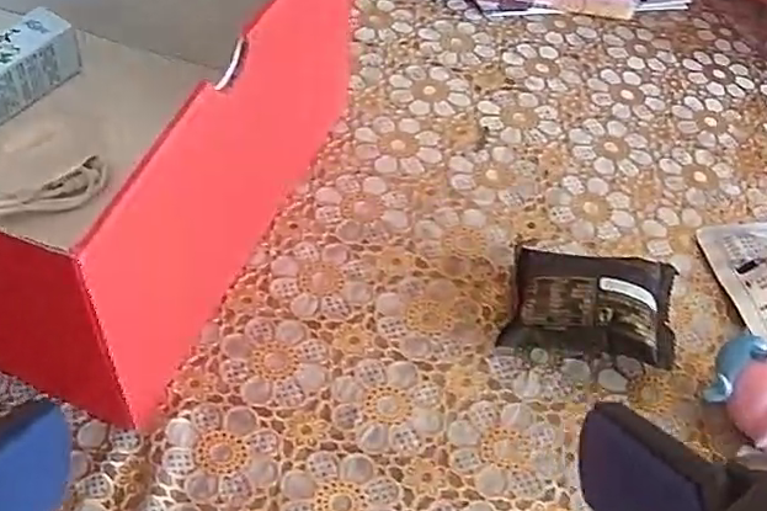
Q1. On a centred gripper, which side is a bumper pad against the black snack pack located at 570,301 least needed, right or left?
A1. left

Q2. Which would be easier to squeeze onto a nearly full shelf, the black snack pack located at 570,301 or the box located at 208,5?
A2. the black snack pack

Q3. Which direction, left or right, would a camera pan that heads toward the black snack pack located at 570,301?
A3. right

